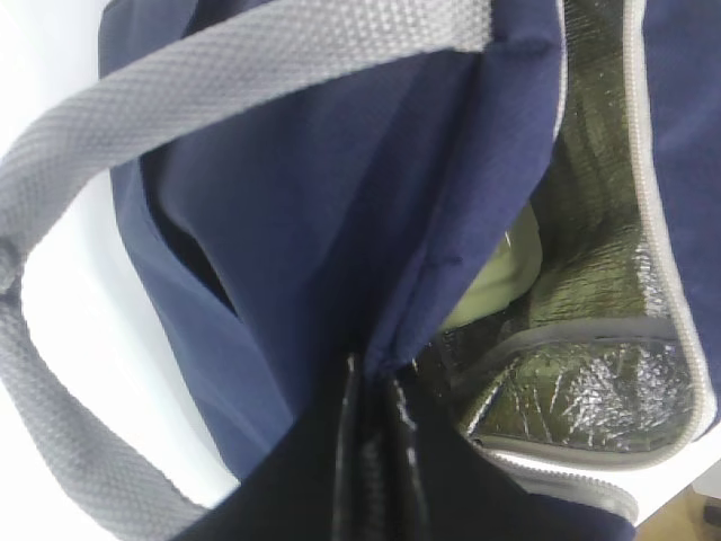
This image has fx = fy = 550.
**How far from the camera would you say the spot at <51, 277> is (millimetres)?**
255 millimetres

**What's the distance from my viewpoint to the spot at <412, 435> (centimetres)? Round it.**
8 centimetres

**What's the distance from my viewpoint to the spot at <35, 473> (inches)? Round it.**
10 inches

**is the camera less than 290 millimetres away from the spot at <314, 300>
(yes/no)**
yes

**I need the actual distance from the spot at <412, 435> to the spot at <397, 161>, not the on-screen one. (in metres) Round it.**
0.07 metres

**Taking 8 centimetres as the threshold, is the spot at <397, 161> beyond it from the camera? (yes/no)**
yes

